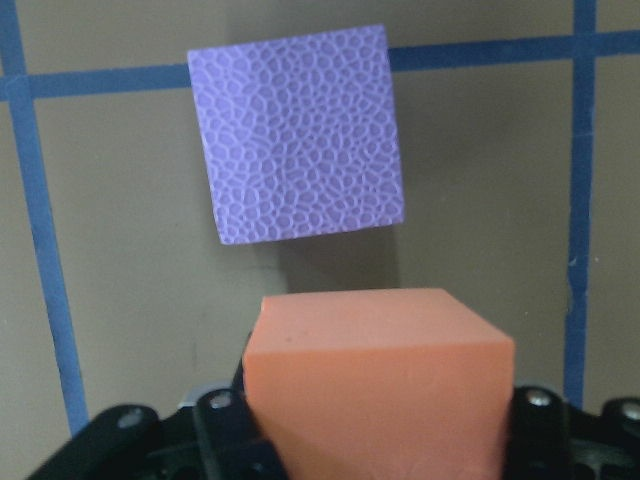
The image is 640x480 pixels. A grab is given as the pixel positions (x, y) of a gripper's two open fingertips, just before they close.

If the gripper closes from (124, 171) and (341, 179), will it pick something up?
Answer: No

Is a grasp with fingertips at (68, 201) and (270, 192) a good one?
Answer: No

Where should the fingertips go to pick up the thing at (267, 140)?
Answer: [[191, 155], [414, 126]]

